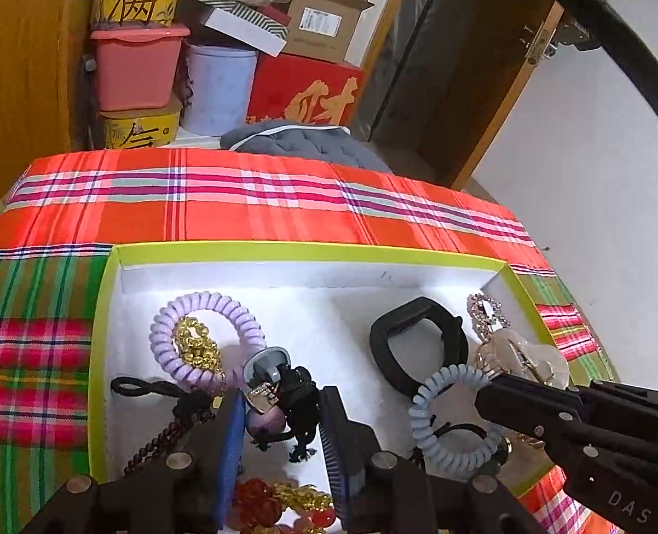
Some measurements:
Please estimate how far the spot at 184,419 lies from the spot at 228,386. (Unit: cm) Format: JSON
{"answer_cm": 2.7}
Which lies at a shorter distance from the camera: the spot at 228,386 or the spot at 132,168? Format: JSON
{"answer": "spot at 228,386"}
How far away does the spot at 414,366 sit from the point where this was shot? (Unit: cm) Format: JSON
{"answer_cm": 18.6}
Compared to the spot at 22,152, how much farther from the lens is the spot at 402,175? (Unit: cm) Format: JSON
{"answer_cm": 135.2}
hey which is further back, the spot at 184,419 or the spot at 535,187
Format: JSON
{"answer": "spot at 535,187"}
